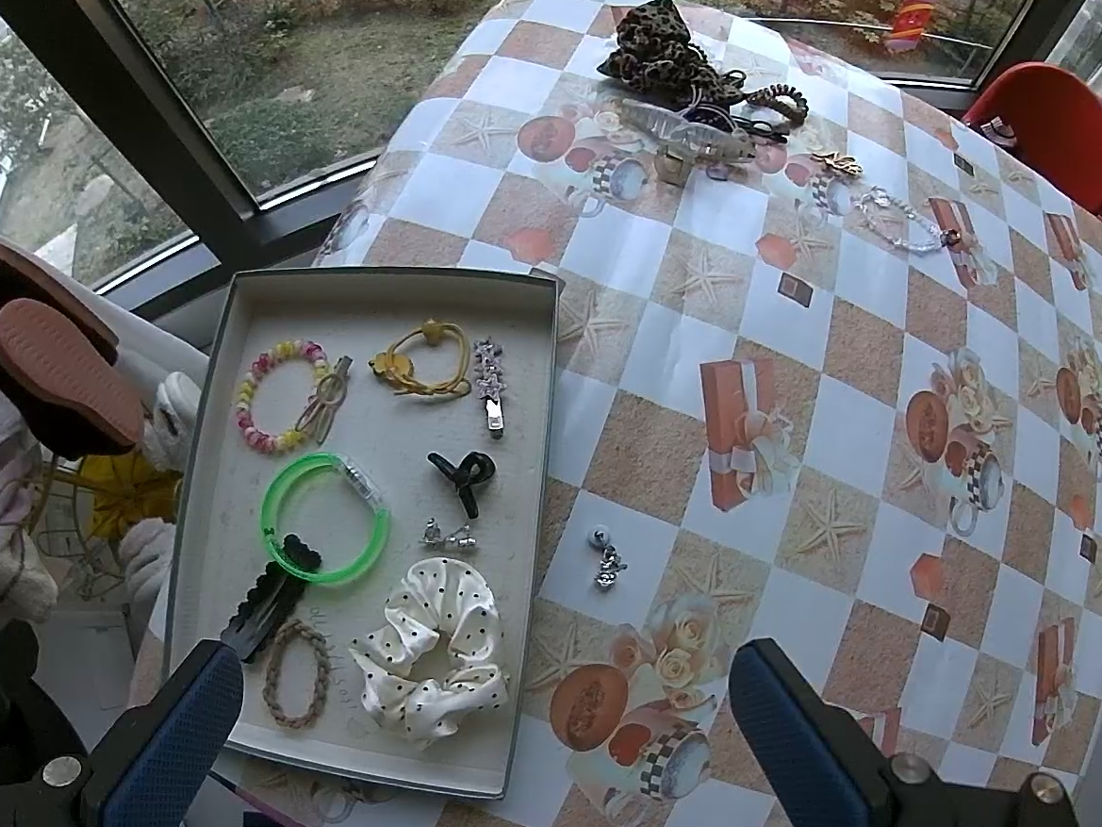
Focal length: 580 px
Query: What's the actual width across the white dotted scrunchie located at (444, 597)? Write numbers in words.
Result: seventy-five millimetres
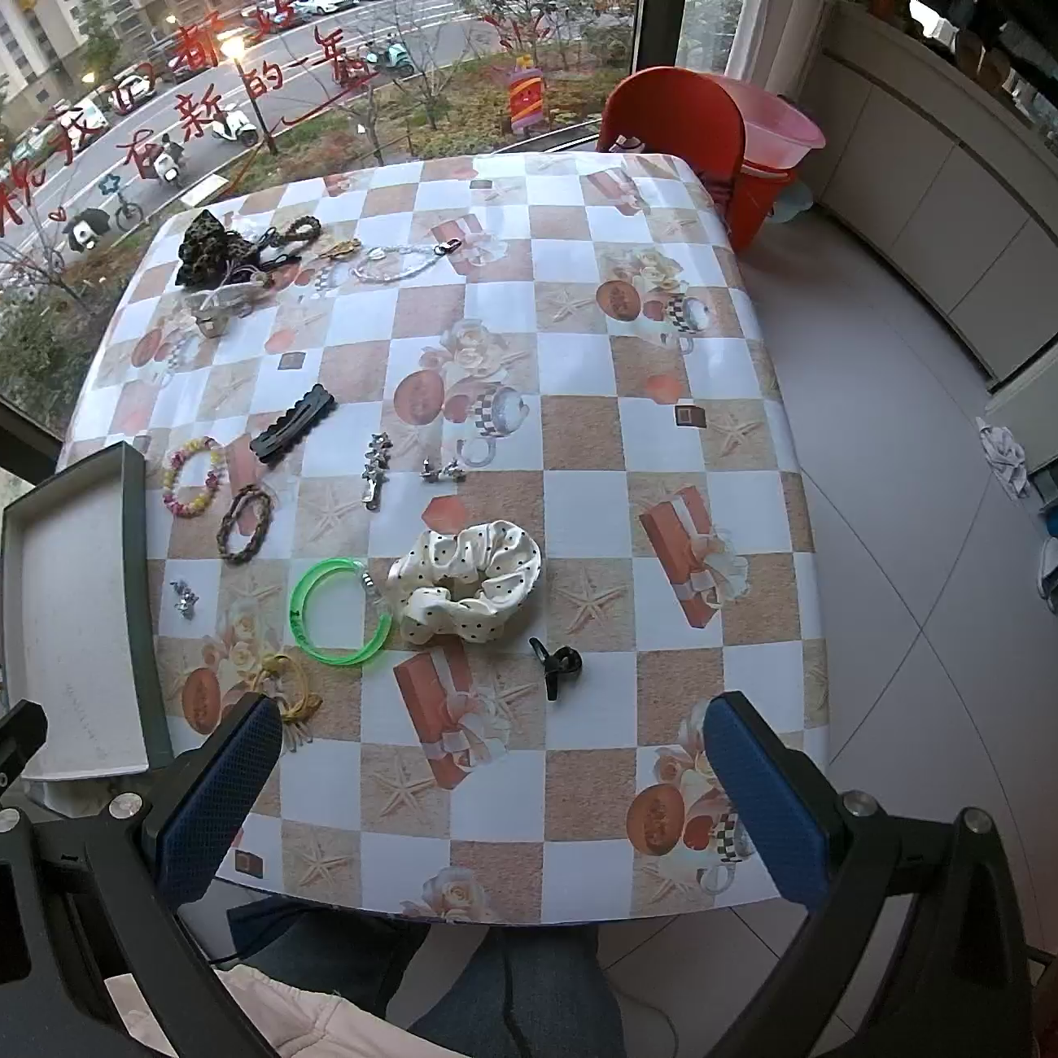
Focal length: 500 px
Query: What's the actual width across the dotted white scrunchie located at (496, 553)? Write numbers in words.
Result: ninety-nine millimetres
